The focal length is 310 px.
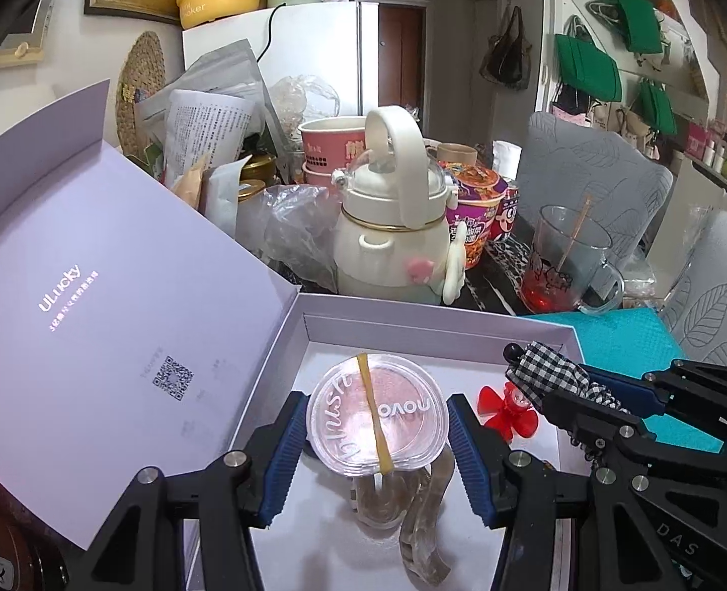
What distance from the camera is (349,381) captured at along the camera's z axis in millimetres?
115

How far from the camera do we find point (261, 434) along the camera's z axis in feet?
0.281

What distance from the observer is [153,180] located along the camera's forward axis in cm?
18.0

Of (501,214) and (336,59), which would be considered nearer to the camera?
(501,214)

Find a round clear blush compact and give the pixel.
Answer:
(378, 423)

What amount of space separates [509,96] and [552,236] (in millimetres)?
2009

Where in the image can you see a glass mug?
(567,265)

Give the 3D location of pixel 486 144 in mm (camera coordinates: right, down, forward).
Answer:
(925, -1175, 2029)

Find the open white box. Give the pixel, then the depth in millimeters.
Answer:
[426,325], 226 millimeters

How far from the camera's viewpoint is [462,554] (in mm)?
133

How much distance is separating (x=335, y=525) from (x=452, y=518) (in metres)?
0.074

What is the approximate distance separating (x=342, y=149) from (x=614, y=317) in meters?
0.335

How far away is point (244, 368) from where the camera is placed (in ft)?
0.563

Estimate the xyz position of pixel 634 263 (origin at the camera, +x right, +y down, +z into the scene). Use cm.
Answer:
(137.7, -19.7, 111.8)

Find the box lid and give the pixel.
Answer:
(99,320)

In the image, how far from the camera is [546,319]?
0.272 meters

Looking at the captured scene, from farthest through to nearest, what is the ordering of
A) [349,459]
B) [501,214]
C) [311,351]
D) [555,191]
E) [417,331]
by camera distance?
[555,191]
[501,214]
[311,351]
[417,331]
[349,459]

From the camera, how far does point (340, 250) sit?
9.24 inches

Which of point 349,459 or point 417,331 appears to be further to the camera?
point 417,331

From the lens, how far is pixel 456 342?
9.08 inches

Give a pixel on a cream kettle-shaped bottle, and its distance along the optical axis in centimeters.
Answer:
[391, 229], 20.6 centimeters

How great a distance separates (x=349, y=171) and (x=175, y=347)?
0.160 metres
